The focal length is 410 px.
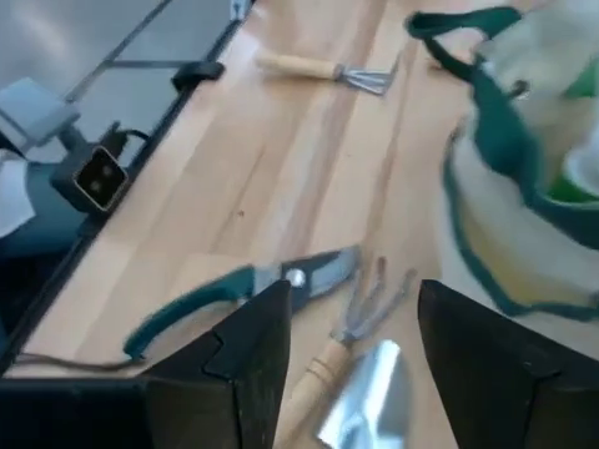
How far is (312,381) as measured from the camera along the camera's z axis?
9.18 inches

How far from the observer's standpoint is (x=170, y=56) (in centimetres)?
225.5

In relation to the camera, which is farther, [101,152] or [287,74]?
[287,74]

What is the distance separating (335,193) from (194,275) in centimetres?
12.4

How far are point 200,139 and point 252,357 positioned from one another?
36.1cm

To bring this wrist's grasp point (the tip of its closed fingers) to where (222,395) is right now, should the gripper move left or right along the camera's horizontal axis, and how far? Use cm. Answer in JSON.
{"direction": "left", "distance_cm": 2.5}

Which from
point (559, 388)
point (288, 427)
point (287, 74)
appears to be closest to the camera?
point (559, 388)

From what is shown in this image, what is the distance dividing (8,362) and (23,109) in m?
0.667

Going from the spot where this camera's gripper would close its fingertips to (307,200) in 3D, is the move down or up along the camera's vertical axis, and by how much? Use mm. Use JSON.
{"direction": "up", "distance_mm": 39}

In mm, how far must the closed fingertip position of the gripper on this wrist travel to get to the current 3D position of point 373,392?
141

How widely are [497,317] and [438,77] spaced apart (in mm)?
355

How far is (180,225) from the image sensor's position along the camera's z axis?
33.6 cm

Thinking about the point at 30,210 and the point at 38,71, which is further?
the point at 38,71

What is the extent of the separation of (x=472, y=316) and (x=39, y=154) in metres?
0.918

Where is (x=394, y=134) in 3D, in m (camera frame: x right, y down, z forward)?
(0.083, -0.079, 0.349)

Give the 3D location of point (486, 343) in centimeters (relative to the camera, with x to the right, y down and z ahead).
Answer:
(3.3, 2.1, 7.0)

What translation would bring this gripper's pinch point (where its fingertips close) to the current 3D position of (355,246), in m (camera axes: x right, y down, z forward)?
(0.024, -0.004, 0.169)

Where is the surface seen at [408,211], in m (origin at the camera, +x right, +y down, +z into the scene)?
(0.081, -0.010, 0.296)

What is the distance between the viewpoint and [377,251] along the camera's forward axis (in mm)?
281

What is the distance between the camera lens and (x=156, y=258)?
0.319 metres

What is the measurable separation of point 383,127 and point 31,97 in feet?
2.494

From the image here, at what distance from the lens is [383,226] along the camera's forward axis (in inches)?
11.52

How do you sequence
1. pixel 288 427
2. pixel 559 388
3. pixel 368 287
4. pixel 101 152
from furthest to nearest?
pixel 101 152
pixel 368 287
pixel 288 427
pixel 559 388

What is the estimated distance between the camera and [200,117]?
16.65 inches

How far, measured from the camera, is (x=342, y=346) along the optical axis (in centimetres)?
23.9

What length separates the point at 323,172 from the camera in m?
0.339

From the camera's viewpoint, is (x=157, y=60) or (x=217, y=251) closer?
(x=217, y=251)
